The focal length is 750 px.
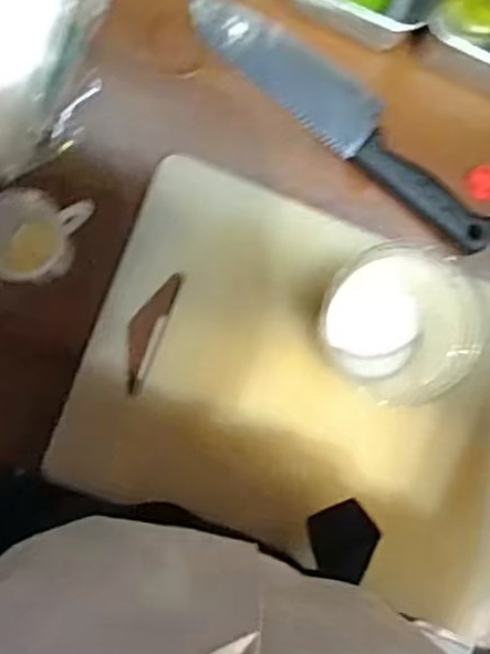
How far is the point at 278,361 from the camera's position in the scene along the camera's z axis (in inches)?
21.68

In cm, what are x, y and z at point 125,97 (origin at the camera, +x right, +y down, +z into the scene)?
(-8.6, -16.3, 54.9)

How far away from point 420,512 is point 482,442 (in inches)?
2.79

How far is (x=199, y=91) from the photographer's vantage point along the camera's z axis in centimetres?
55.9

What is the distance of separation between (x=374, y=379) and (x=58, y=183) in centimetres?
25.9

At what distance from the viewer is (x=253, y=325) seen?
55.2 centimetres

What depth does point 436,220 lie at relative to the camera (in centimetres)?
55.9

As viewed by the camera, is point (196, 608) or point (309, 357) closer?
point (196, 608)

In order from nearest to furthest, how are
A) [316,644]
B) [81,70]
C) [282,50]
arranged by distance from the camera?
[316,644] → [81,70] → [282,50]

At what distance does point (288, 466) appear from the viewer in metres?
0.542

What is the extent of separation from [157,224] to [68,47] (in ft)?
0.436

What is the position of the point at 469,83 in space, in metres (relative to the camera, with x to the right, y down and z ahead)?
(0.166, -0.179, 0.578)

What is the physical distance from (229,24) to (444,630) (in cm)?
51.2

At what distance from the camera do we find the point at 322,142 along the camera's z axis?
22.06 inches

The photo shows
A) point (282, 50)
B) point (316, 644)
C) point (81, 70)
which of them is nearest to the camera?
point (316, 644)

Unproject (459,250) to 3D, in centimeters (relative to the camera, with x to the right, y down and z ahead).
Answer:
(15.8, -5.5, 56.5)

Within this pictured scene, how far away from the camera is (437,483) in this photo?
553 mm

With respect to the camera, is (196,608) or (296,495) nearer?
(196,608)

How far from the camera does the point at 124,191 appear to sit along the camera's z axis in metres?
0.553

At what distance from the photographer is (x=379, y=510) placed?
0.542m

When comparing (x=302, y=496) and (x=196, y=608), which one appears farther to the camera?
(x=302, y=496)

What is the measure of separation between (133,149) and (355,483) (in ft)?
0.951

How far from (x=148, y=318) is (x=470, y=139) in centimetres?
26.9
